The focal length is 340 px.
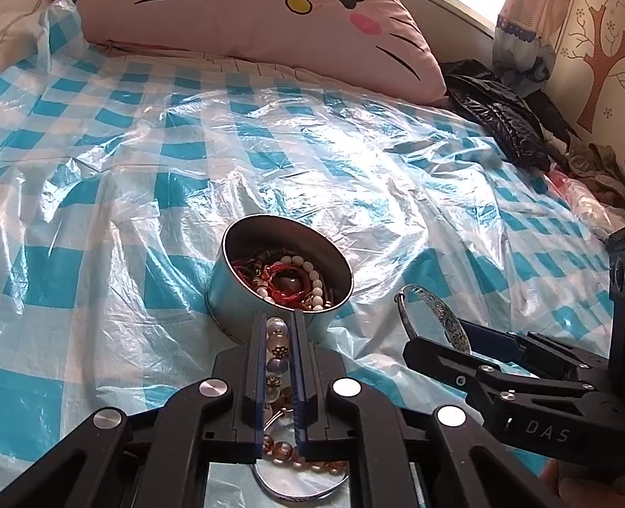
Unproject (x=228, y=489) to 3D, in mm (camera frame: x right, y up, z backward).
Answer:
(-35, -110, -129)

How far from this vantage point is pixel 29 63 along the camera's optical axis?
35.5cm

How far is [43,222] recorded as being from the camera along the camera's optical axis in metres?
0.217

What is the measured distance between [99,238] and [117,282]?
0.051m

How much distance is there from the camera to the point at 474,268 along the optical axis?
0.357 metres

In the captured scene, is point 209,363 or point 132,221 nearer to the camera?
point 209,363

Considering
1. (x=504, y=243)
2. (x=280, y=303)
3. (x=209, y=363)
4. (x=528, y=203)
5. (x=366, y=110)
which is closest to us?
(x=209, y=363)

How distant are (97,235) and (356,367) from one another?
0.726 feet

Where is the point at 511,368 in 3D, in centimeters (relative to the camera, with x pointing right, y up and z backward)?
(15.5, -8.8, -22.1)

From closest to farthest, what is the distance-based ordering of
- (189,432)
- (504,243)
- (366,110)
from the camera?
(189,432)
(504,243)
(366,110)

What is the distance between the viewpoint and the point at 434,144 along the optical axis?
695mm

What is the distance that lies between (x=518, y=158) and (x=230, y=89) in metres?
0.808

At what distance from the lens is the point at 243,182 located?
13.99 inches

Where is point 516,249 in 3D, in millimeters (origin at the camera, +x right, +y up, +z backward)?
(307, 2, -446)

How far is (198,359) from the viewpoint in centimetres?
19.6

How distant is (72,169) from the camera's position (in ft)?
0.889

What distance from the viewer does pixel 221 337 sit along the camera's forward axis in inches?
8.53

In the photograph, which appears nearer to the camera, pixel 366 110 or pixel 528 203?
pixel 528 203

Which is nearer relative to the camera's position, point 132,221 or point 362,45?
point 132,221

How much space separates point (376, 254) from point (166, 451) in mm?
302

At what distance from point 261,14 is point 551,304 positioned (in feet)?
2.791

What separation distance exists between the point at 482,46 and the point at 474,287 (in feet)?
4.412

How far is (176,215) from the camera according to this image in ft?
0.919
